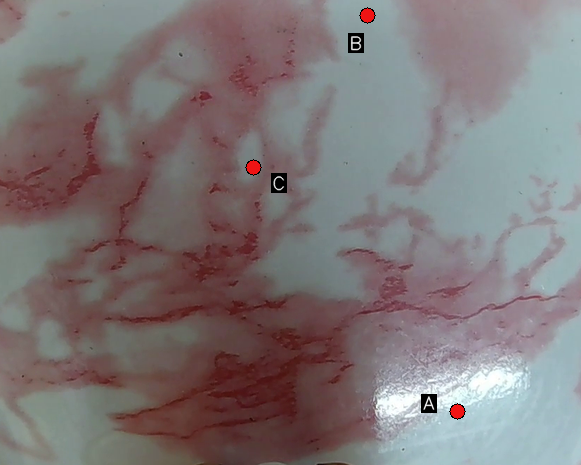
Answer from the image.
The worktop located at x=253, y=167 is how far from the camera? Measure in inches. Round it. 3 in.
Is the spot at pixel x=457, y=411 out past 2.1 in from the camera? yes
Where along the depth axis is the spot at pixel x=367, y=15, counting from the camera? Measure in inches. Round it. About 3 in from the camera.
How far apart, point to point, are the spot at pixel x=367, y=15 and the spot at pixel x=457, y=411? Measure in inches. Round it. approx 3 in
